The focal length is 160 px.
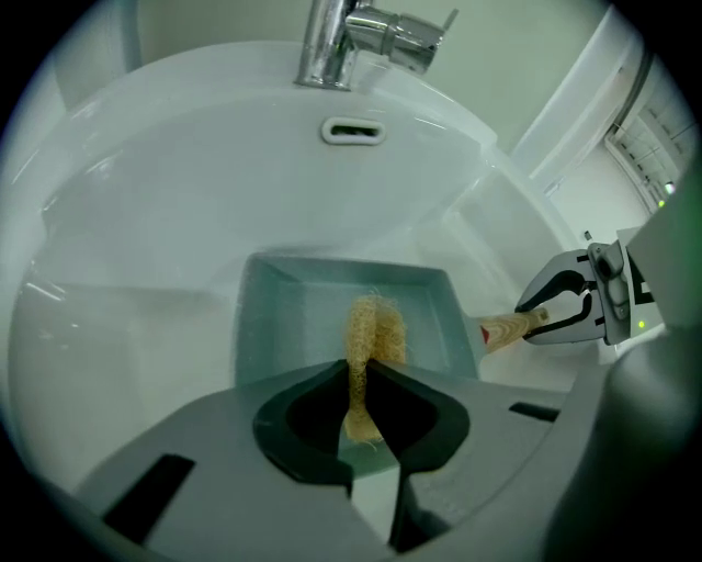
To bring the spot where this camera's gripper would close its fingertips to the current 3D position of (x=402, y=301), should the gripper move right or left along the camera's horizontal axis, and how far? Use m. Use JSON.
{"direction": "right", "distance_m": 0.046}

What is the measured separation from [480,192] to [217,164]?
36.7 centimetres

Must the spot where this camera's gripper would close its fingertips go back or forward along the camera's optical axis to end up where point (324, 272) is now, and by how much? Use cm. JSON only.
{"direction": "forward", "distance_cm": 3.9}

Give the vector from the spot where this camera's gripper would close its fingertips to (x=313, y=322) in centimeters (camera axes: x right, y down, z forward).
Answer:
(-4.3, -1.6, 3.4)

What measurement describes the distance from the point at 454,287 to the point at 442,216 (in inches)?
5.02

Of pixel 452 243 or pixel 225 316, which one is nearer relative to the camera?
pixel 225 316

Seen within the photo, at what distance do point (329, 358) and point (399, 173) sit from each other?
18.7cm

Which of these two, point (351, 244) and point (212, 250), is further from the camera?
point (351, 244)

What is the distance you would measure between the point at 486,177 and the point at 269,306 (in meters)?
0.381

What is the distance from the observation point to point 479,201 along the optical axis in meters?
0.243

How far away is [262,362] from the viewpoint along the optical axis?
0.108 metres

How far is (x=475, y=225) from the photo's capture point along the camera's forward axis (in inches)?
10.17

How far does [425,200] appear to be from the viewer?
7.91 inches

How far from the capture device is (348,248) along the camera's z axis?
7.31 inches

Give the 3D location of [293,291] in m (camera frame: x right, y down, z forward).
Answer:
(-0.054, 0.010, 0.149)

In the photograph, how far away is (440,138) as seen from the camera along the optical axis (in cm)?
13.2

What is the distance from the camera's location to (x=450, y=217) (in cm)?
26.2

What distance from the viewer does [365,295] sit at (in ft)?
0.548

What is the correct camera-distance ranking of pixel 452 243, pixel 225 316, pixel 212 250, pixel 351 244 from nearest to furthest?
pixel 212 250 < pixel 225 316 < pixel 351 244 < pixel 452 243

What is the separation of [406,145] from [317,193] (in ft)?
0.312

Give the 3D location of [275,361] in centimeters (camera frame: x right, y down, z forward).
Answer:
(-6.1, 6.5, 11.9)

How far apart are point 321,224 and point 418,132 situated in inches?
5.00

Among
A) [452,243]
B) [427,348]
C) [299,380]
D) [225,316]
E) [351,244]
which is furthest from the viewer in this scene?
[452,243]

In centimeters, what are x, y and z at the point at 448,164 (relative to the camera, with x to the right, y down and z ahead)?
(12.1, -14.8, 16.7)

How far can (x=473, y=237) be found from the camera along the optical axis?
0.261 metres

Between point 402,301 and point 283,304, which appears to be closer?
point 283,304

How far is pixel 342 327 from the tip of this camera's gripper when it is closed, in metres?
0.044
